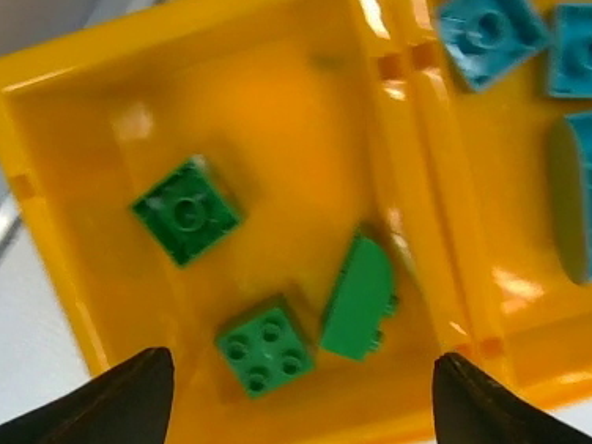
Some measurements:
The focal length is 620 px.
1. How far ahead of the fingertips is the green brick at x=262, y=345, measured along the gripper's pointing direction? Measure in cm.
6.1 cm from the fingertips.
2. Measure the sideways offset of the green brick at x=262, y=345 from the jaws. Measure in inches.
Maybe 0.7 in to the left.
